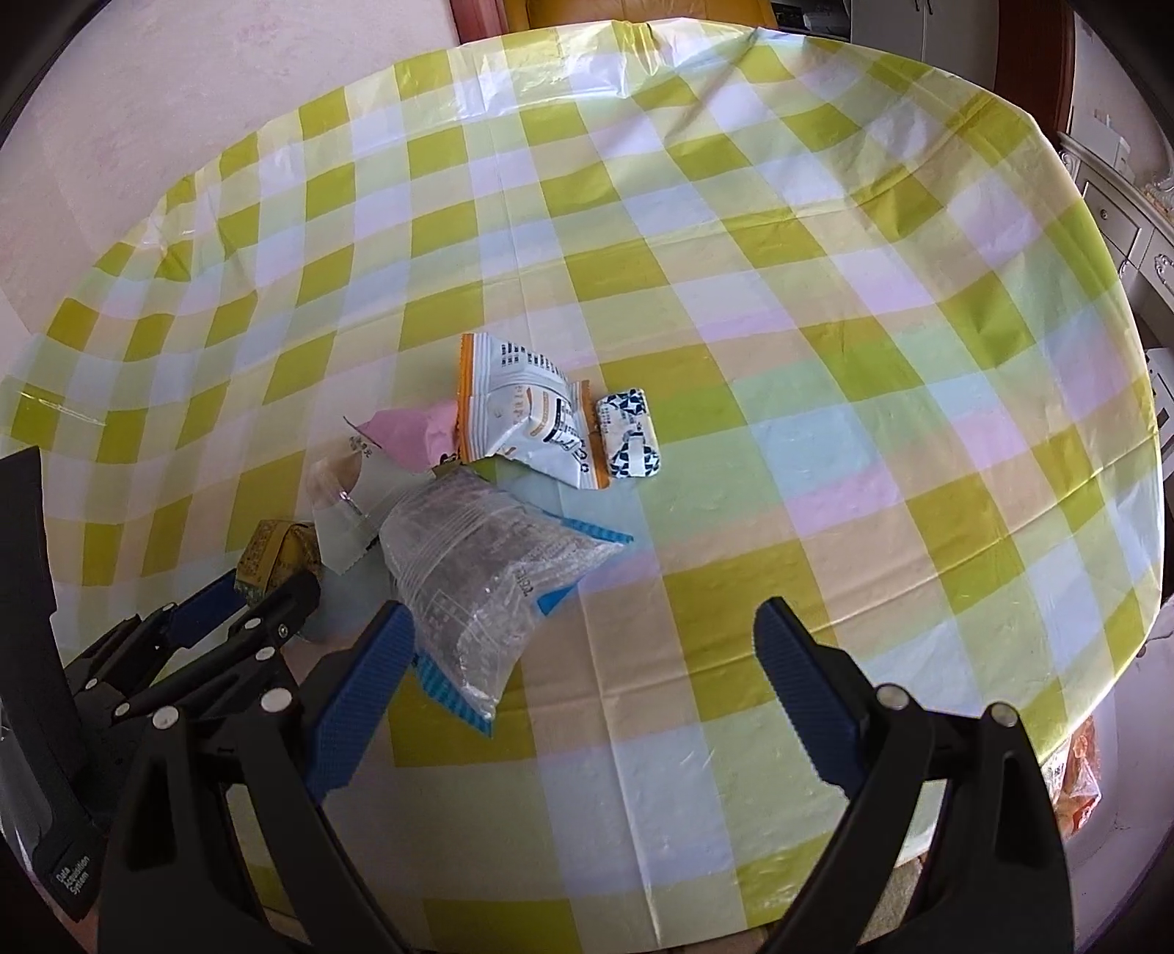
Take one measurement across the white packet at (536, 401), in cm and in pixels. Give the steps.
Physical size ≈ 4.4 cm
Edge pixels: (523, 463), (546, 358)
Size in pixels = √((546 − 523)² + (463 − 358)²) = 107 px
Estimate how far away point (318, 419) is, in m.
0.237
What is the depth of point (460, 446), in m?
0.165
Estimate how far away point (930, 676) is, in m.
0.125
